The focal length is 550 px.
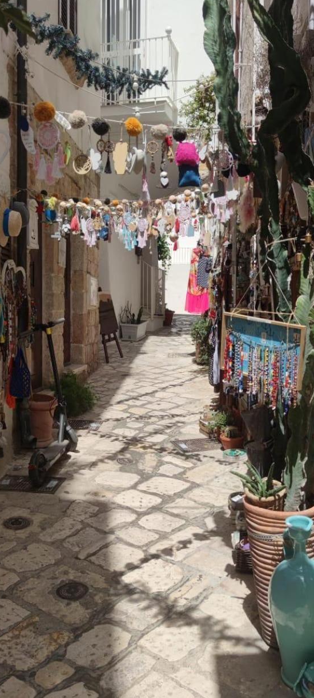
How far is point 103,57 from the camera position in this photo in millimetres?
10535

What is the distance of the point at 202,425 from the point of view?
6186 millimetres

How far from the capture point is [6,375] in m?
4.86

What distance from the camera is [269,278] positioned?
12.2 ft

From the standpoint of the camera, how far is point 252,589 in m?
3.16

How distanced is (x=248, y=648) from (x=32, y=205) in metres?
4.23

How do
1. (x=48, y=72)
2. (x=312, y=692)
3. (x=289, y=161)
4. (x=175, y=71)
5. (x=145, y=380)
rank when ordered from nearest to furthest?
(x=312, y=692), (x=289, y=161), (x=48, y=72), (x=145, y=380), (x=175, y=71)

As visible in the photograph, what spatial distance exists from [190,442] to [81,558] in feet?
8.51

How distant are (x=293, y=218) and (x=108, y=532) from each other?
2.52 metres

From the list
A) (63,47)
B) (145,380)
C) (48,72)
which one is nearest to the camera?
(63,47)

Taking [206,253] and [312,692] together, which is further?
[206,253]

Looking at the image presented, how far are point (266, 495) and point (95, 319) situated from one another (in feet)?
21.8

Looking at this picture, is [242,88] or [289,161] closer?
[289,161]

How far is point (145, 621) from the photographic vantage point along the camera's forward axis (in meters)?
2.85

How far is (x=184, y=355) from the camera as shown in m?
11.5

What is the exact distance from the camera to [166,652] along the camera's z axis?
262cm

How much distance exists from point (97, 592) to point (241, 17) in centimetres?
575

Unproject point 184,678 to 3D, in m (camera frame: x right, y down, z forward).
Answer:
(0.12, 1.47, 2.44)

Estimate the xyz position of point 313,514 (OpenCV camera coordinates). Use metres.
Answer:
(0.72, 0.77, 2.55)

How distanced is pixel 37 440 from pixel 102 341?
16.9 feet

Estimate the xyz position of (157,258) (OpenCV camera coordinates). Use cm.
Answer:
(1, -275, 1651)

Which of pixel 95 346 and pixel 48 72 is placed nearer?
pixel 48 72

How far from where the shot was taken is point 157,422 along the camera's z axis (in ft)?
22.0
